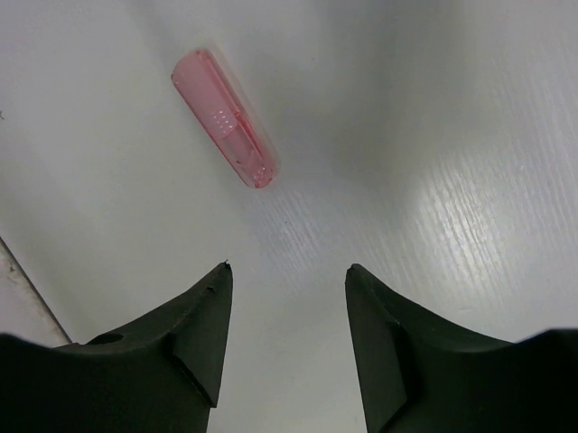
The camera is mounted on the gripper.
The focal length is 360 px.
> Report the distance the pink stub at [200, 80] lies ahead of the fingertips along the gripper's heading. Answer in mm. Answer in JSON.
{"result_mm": 110}
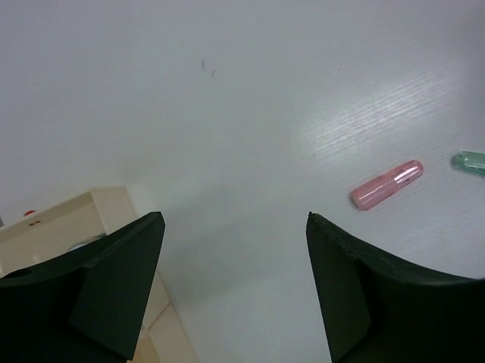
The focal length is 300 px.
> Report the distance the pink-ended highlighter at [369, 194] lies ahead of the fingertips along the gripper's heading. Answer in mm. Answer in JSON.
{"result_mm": 125}
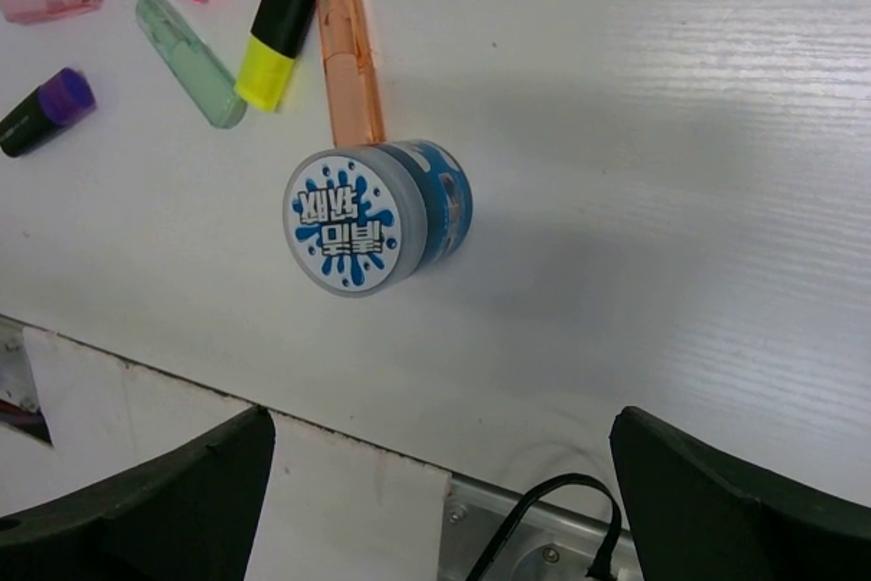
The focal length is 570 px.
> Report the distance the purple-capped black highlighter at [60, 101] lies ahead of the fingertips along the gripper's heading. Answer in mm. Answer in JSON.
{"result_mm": 273}
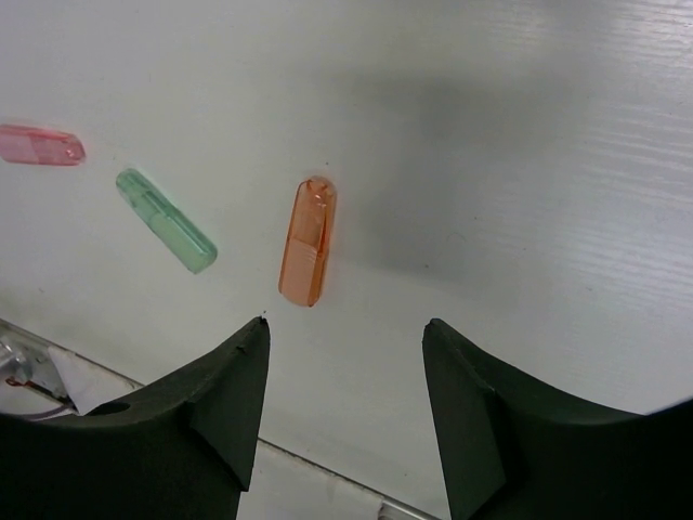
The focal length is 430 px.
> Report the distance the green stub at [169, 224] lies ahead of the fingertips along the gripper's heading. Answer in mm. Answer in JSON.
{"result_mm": 129}
